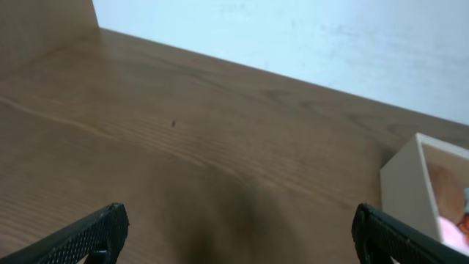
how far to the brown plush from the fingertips Approximately 0.378 m
